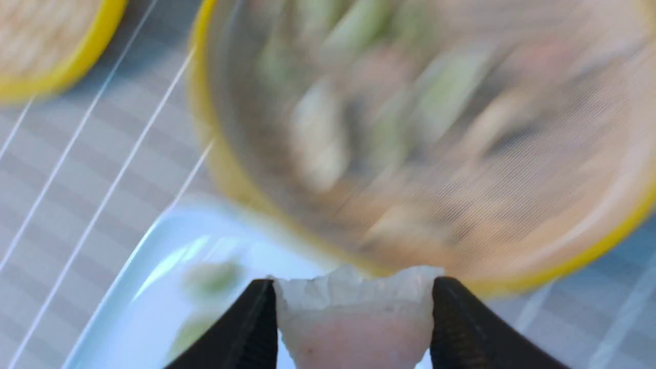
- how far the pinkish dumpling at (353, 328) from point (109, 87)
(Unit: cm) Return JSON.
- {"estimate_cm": 30.2}
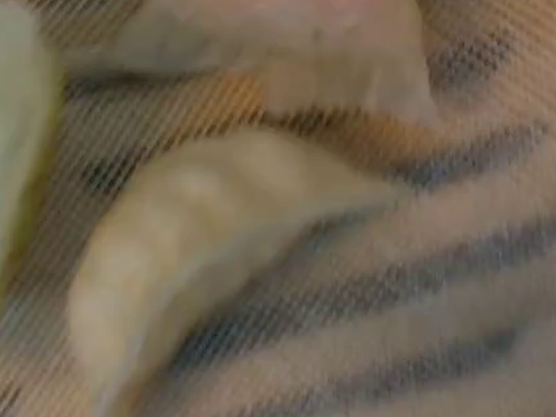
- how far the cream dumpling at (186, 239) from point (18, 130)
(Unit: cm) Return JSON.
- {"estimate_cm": 2.7}
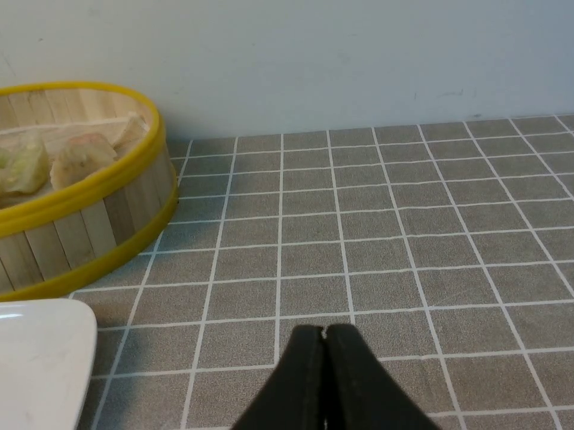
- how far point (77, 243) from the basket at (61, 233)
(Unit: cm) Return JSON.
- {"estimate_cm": 1.4}
